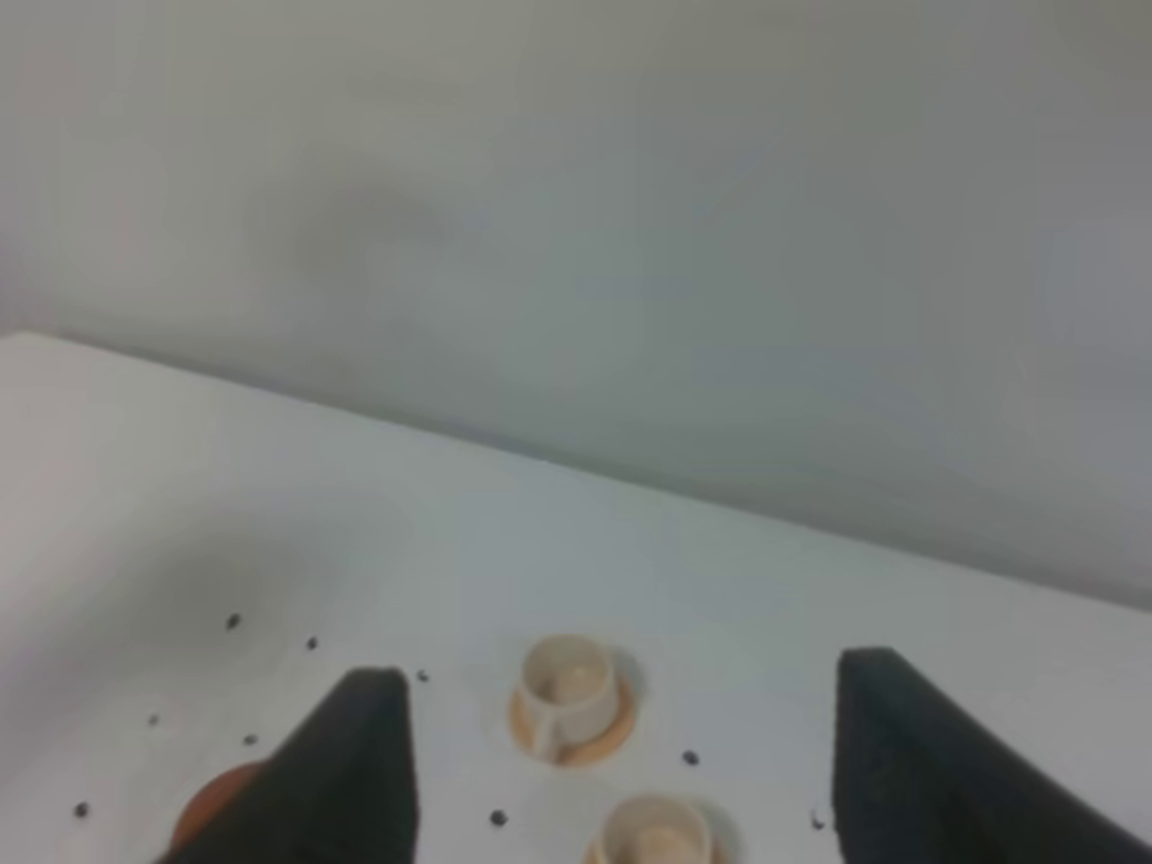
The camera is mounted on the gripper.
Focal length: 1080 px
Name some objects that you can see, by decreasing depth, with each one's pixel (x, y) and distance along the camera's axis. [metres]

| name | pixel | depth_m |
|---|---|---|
| round wooden coaster | [618, 733] | 0.638 |
| beige cup | [567, 686] | 0.631 |

